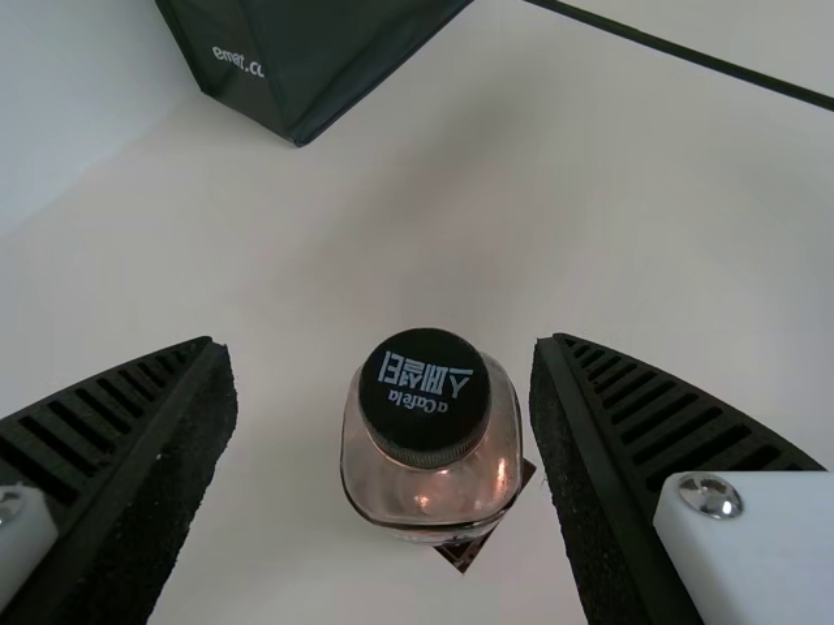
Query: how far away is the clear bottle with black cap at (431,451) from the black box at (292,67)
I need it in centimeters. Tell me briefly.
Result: ~35.0 centimeters
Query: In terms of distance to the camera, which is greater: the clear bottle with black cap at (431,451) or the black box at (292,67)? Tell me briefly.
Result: I think the black box.
